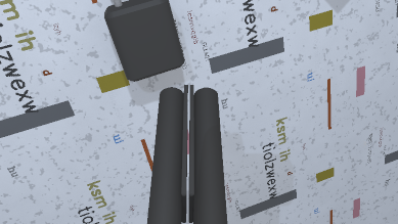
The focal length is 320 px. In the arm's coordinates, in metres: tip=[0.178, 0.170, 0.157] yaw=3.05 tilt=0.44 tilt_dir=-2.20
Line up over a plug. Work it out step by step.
Plug: pixel (143, 31)
Spot straight below the gripper: (161, 45)
Error right in the picture ≈ -0.010 m
Error up in the picture ≈ 0.008 m
Picture right, in the arm's axes = (cos(yaw), sin(yaw)) = (cos(3.05), sin(3.05)) = (-0.996, 0.091)
Picture up, in the arm's axes = (-sin(yaw), cos(yaw)) = (-0.091, -0.996)
Move = error right × picture right + error up × picture up = -0.010 × (-0.996, 0.091) + 0.008 × (-0.091, -0.996) = (0.009, -0.009) m
Goal = tip + move = (0.178, 0.170) + (0.009, -0.009) = (0.187, 0.161) m
Length of the move = √(0.009² + (-0.009)²) = 0.013 m
Already lined up (within 0.02 m)? 0.013 < 0.02, so yes
